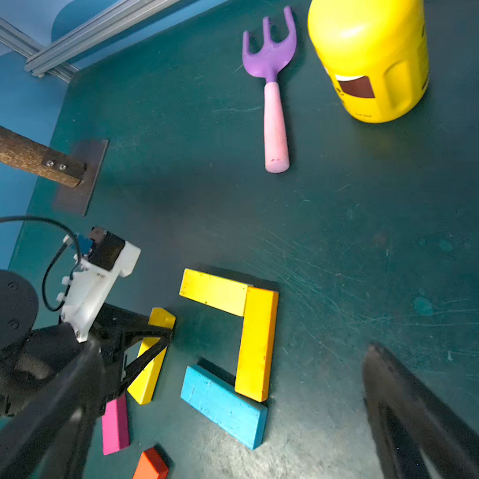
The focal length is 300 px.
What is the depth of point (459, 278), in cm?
21.8
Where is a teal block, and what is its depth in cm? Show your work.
Position in the image: (236, 413)
Endpoints: (185, 375), (263, 431)
Size in the image = sqrt((263 - 185)**2 + (431 - 375)**2) = 96 px
Actual size ~ 9.2 cm
Depth = focal length * actual size / size in the image = 300 * 9.2 / 96 = 28.8 cm
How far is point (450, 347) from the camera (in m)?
0.211
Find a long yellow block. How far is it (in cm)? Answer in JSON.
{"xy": [221, 294], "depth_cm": 31.7}
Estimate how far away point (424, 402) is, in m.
0.070
